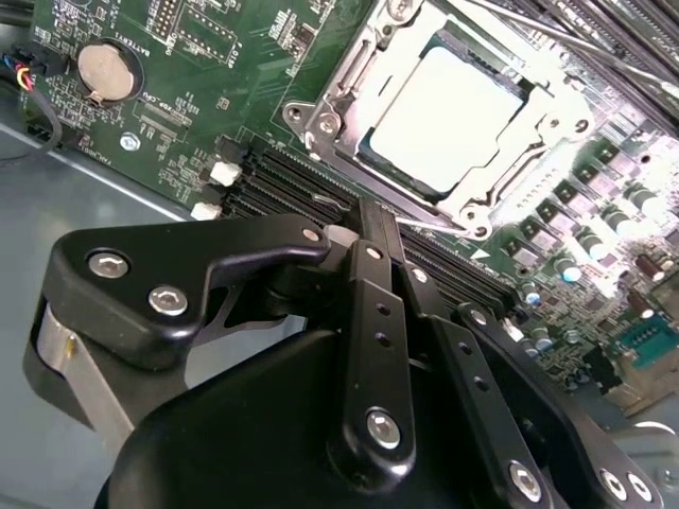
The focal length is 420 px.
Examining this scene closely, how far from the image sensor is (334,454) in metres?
0.06

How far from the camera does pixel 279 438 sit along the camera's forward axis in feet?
0.20

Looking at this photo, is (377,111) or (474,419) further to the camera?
(377,111)

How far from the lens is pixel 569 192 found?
0.560 feet

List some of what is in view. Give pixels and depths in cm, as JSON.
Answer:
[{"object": "cpu", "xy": [446, 111], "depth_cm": 15.0}]

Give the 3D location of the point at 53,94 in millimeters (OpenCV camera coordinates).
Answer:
(-112, -62, 163)

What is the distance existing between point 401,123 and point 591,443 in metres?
0.11

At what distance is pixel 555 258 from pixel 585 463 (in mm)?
130

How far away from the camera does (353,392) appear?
6.6 centimetres

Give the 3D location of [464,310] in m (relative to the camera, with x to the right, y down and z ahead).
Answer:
(0.035, 0.016, 0.118)

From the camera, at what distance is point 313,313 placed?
11.3 cm

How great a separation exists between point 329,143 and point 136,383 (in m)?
0.12

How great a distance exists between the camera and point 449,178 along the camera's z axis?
0.17 m

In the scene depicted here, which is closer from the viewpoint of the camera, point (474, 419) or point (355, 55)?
point (474, 419)

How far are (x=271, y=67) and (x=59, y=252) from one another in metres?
0.11

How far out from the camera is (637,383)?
20.8 centimetres

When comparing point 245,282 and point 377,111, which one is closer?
point 245,282

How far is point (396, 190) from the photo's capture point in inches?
6.81
